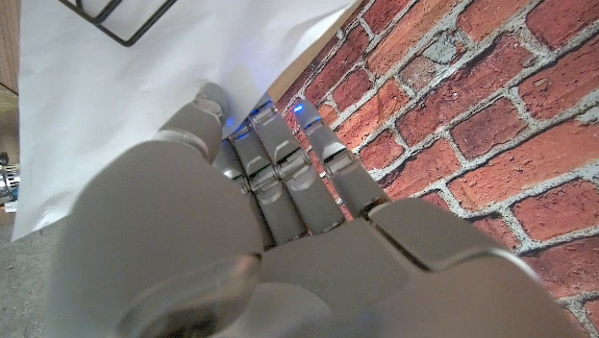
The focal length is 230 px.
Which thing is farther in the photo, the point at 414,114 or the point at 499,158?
the point at 414,114

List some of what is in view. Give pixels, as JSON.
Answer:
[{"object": "white file holder", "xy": [131, 102]}]

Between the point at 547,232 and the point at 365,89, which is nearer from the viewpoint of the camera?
the point at 547,232

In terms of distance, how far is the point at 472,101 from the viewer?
40.4 centimetres

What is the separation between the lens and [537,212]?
0.364 meters

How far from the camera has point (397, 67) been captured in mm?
469

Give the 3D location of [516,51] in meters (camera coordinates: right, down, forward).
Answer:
(0.312, -0.155, 0.372)

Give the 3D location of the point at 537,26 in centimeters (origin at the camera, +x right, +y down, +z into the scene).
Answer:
(32.6, -17.9, 35.8)

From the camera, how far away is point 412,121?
45.8 cm

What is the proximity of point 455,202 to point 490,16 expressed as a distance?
269mm

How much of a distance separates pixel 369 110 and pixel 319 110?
125mm

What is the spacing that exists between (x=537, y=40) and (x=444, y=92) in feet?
0.374

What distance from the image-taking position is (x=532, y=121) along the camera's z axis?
14.32 inches

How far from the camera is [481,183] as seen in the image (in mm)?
401

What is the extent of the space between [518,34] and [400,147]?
209mm

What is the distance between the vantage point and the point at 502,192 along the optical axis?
38.6 cm

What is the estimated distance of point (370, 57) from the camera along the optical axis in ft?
1.635

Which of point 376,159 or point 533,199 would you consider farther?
point 376,159
